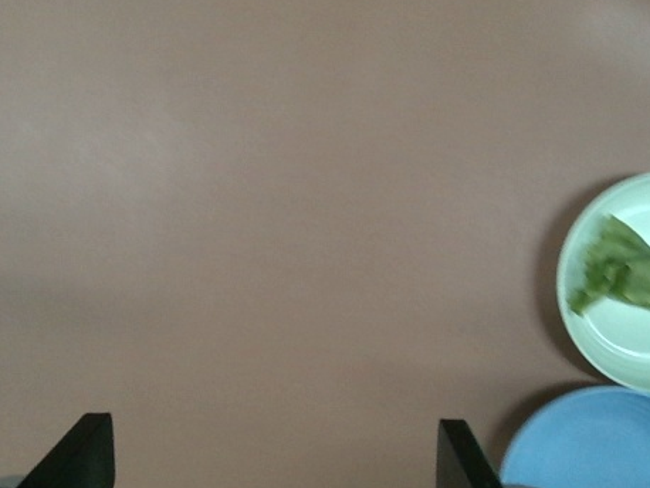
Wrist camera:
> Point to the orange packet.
I'd need a view that shows the orange packet, and this one doesn't.
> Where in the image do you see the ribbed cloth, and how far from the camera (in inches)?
I can't tell, because I don't see any ribbed cloth.
